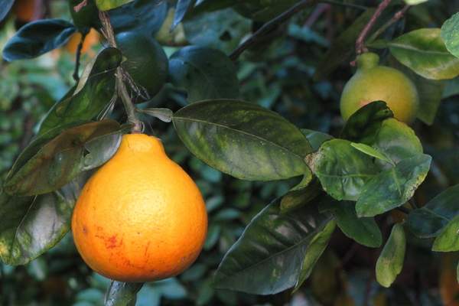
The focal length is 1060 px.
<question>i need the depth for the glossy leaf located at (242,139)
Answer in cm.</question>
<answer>70.1 cm</answer>
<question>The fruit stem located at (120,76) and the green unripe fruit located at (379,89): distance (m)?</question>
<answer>0.203 m</answer>
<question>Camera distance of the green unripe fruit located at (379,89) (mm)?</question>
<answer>791 mm</answer>
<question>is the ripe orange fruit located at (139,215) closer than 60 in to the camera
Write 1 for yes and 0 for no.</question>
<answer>1</answer>
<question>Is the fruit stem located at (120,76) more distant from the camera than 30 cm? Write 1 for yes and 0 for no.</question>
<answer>1</answer>
